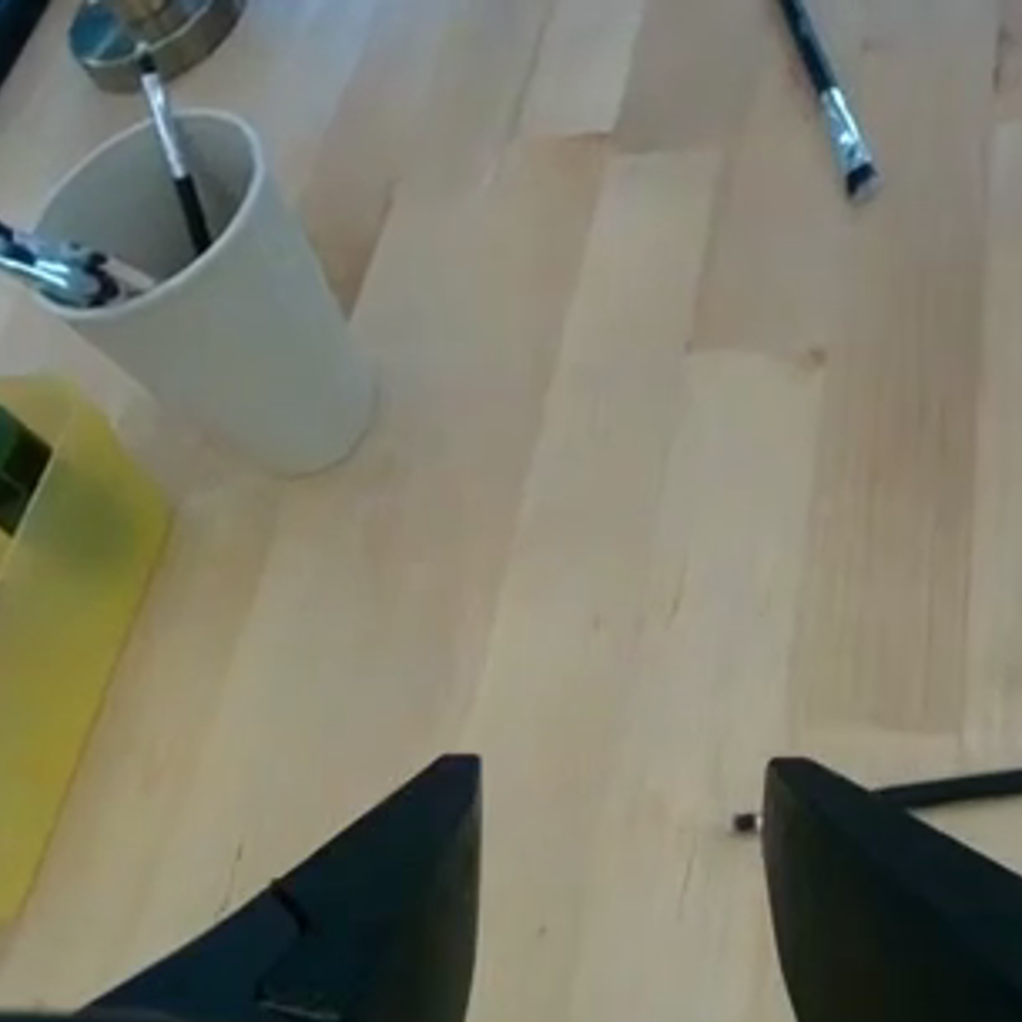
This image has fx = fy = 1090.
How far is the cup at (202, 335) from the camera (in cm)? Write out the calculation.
Physical span ≈ 11.5 cm
Endpoints: (109, 143), (267, 469)
Span in the image = √((267 - 109)² + (469 - 143)²) = 362 px
Distance from the camera = focal length · physical span / span in the image = 1090 · 11.5 / 362 = 34.6 cm
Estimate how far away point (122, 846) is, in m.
0.355
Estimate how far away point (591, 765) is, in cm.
31.6
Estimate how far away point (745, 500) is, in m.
0.339
